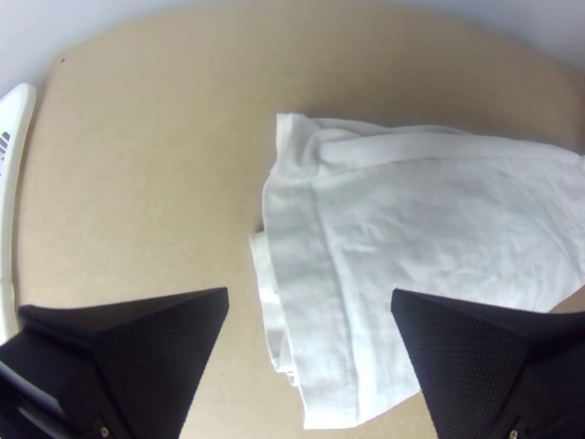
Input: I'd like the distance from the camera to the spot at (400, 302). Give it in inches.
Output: ~4.0 inches
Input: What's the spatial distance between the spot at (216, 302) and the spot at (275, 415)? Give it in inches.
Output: ~4.2 inches
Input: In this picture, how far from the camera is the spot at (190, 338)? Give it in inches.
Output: ~3.1 inches
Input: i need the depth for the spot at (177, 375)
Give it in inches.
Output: ~2.8 inches
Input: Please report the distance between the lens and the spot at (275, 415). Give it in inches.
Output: ~5.8 inches
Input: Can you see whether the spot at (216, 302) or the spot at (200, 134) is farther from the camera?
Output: the spot at (200, 134)
